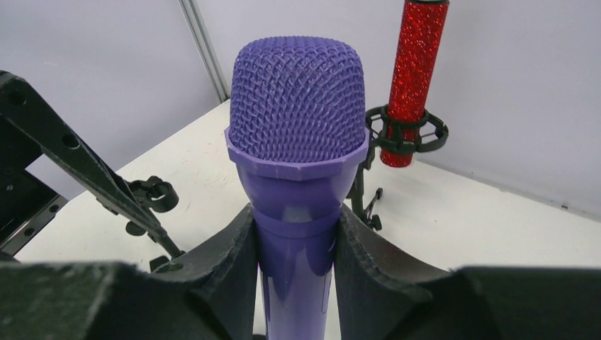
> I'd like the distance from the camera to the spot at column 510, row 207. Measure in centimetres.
45.4
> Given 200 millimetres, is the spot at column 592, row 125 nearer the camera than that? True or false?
false
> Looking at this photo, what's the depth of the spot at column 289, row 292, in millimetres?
129
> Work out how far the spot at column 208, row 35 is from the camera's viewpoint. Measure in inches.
31.4
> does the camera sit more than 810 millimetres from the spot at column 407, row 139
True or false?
false
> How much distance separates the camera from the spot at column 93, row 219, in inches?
23.5
